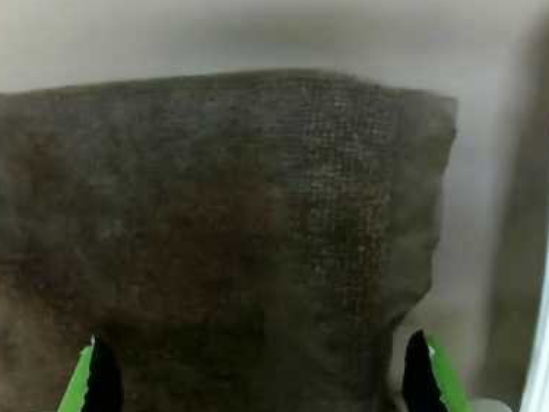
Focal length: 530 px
Would you say the spot at pixel 419,338 is behind the spot at pixel 251,57, depth-wise, from the camera's view? Answer: Nope.
At what distance from the camera does the spot at pixel 78,271 appear? No need to be exact. Answer: Its depth is about 154 mm.
What is the depth value of the spot at pixel 44,230? No need to be exact. Answer: 152 mm.
what depth is the spot at pixel 231,192 at
No need to be exact. Answer: Its depth is about 144 mm.
